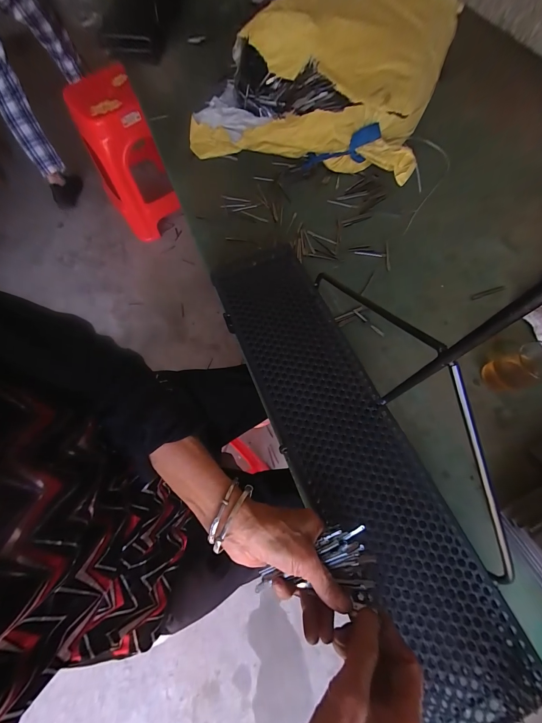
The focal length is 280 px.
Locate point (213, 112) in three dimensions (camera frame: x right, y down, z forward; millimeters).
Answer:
(-119, -515, 559)

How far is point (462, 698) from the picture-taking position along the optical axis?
0.277m

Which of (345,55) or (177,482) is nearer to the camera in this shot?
(177,482)

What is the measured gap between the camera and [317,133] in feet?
1.701

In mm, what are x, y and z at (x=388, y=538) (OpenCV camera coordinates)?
(131, 197, 324)

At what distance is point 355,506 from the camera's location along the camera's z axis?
334 mm

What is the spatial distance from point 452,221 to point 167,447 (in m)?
0.636

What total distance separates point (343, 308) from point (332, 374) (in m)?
0.162

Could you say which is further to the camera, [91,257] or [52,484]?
[91,257]

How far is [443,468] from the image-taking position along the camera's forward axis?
16.01 inches

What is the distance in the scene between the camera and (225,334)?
1.145m

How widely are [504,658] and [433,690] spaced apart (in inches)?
2.95

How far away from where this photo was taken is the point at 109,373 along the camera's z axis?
289mm

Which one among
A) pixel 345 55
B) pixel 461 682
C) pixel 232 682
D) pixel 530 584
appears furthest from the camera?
pixel 232 682

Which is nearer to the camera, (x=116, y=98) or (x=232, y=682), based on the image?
(x=232, y=682)

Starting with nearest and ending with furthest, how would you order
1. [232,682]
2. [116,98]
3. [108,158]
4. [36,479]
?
[36,479], [232,682], [116,98], [108,158]

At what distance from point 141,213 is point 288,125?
996mm

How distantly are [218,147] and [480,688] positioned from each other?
2.919 ft

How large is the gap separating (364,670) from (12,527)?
11.08 inches

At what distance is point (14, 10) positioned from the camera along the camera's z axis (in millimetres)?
1057

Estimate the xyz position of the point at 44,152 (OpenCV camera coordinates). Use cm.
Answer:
(-103.4, -96.0, 123.5)

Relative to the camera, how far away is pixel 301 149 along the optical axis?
1.795ft

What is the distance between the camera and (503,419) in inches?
16.74
